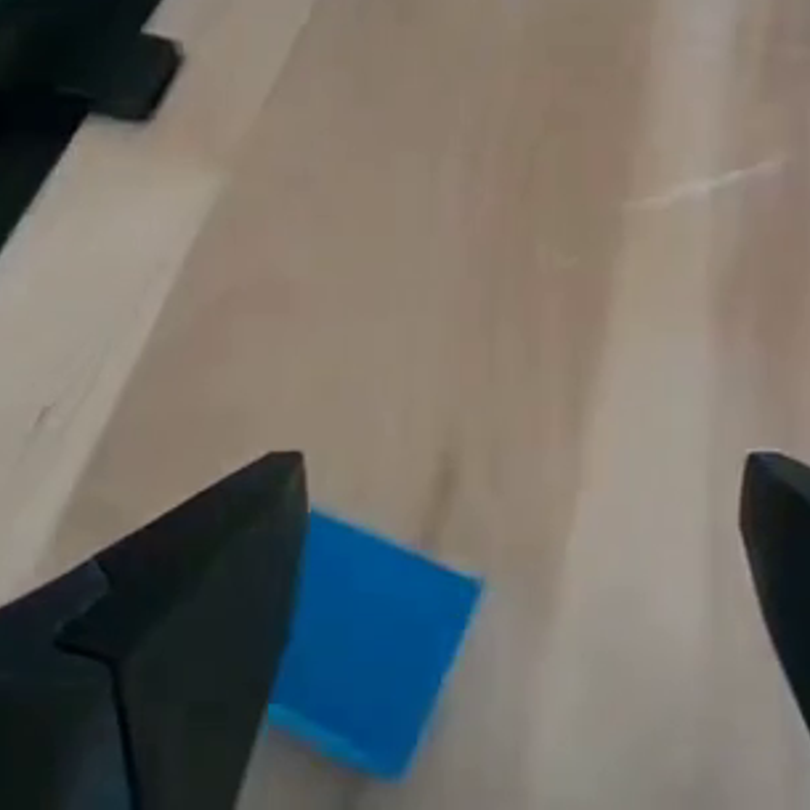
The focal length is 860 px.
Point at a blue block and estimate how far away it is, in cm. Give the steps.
Pixel: (373, 646)
Edge pixels: (317, 749), (400, 545)
Span in pixels = √((400 − 317)² + (749 − 545)²) = 220 px
Actual span ≈ 3.1 cm
Distance = focal length × actual span ÷ span in pixels = 860 × 3.1 ÷ 220 = 12.1 cm
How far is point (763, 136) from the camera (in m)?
0.201
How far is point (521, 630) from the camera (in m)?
0.145
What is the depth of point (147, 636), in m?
0.063
